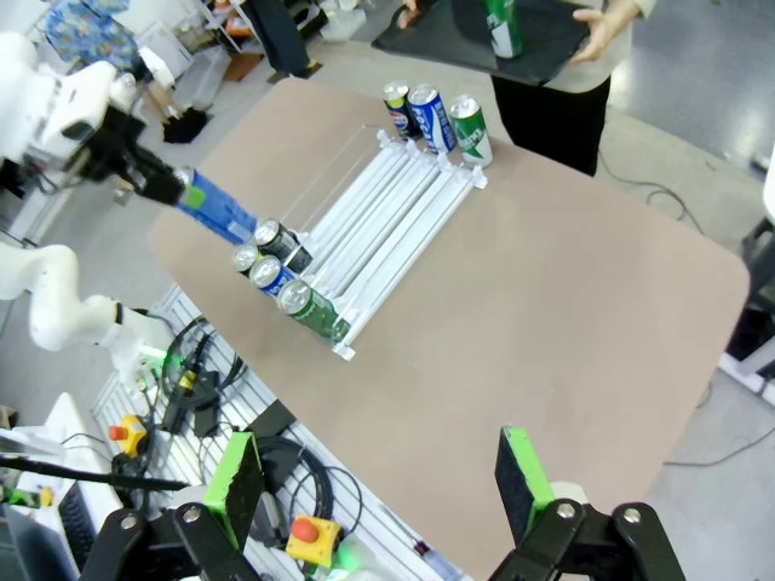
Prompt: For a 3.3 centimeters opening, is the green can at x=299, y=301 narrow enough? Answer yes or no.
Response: no

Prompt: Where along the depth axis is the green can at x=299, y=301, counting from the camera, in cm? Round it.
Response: 58 centimeters

